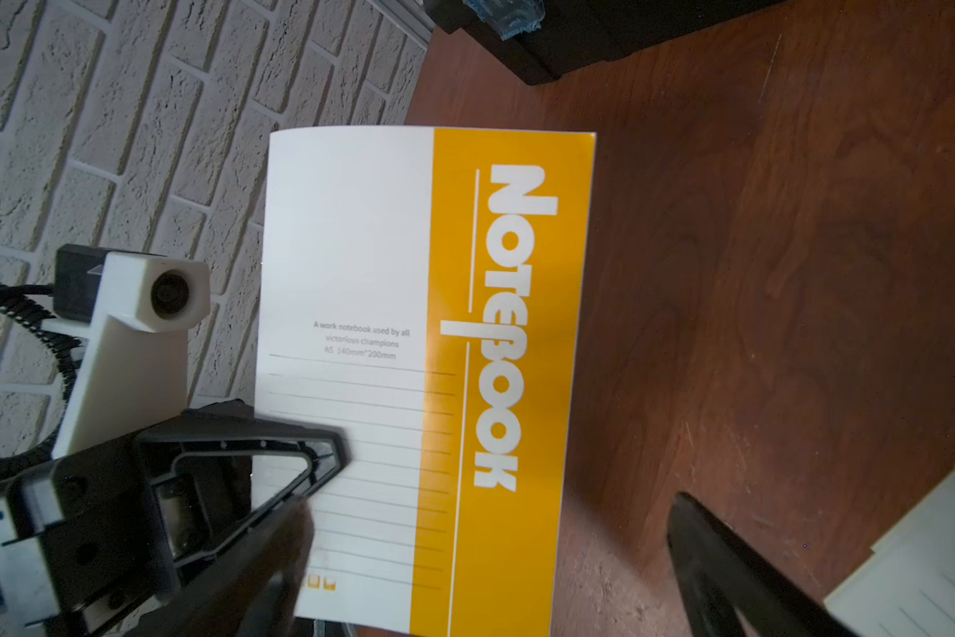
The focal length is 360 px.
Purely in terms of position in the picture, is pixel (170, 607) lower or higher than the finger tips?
lower

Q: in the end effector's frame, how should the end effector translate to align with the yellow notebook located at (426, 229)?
left: 1.1 inches and up: 2.0 inches

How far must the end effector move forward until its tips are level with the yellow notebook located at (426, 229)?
around 3.1 inches

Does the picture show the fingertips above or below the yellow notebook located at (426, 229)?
below

